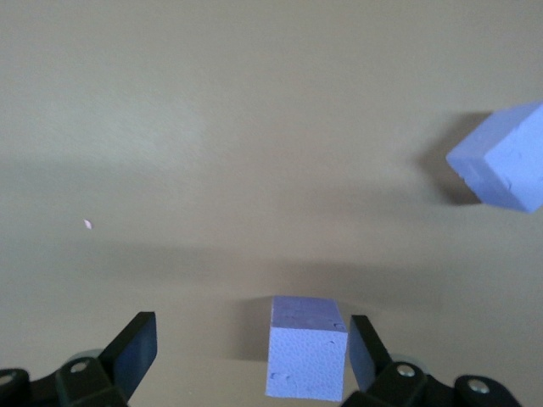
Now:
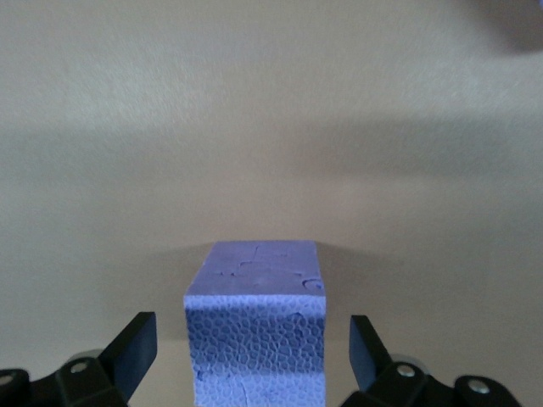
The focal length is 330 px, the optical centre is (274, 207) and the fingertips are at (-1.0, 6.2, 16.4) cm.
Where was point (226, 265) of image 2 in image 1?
[287, 311]
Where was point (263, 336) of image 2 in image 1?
[312, 353]
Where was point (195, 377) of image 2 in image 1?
[269, 376]
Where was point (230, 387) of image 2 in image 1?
[288, 384]
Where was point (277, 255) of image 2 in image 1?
[314, 307]
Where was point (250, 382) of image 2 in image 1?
[300, 381]
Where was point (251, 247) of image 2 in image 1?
[297, 300]
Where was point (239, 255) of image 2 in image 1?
[292, 305]
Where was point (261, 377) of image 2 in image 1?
[307, 378]
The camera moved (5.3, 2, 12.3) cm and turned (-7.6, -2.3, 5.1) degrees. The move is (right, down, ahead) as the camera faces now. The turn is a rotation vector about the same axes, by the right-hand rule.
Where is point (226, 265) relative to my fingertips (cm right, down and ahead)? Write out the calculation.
Same point in image 1: (287, 311)
Lens distortion: small
Without the rotation = (287, 311) rotated by (7.6, 2.3, -5.1) degrees = (307, 263)
Disparity in x = 307 − 226 = 81 px
Pixels from centre = 307 − 274 = 33 px
Depth = (focal length × move right − pixels from centre × move ahead) / disparity = (330 × 5.3 − 33 × 12.3) / 81 = (1749 − 405.9) / 81 = 1343.1 / 81 = 16.6 cm
Right of the camera = (x − centre x) × depth / focal length = (226 − 274) × 16.6 / 330 = -2.4 cm
Down from the camera = (y − centre y) × depth / focal length = (265 − 207) × 16.6 / 330 = 2.9 cm
From the fingertips = (right, down, depth) − fingertips = (-2.4, 2.9, 16.6) − (-1.0, 6.2, 16.4) = (-1.4, -3.3, 0.2) cm
Between the fingers? no
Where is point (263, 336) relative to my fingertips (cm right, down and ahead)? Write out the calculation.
Same point in image 1: (312, 353)
Lens distortion: small
Without the rotation = (312, 353) rotated by (7.6, 2.3, -5.1) degrees = (334, 300)
Disparity in x = 334 − 263 = 71 px
Pixels from centre = 334 − 274 = 60 px
Depth = (focal length × move right − pixels from centre × move ahead) / disparity = (330 × 5.3 − 60 × 12.3) / 71 = (1749 − 738) / 71 = 1011 / 71 = 14.2 cm
Right of the camera = (x − centre x) × depth / focal length = (263 − 274) × 14.2 / 330 = -0.5 cm
Down from the camera = (y − centre y) × depth / focal length = (336 − 207) × 14.2 / 330 = 5.6 cm
From the fingertips = (right, down, depth) − fingertips = (-0.5, 5.6, 14.2) − (-1.0, 6.2, 16.4) = (0.5, -0.6, -2.2) cm
Between the fingers? yes
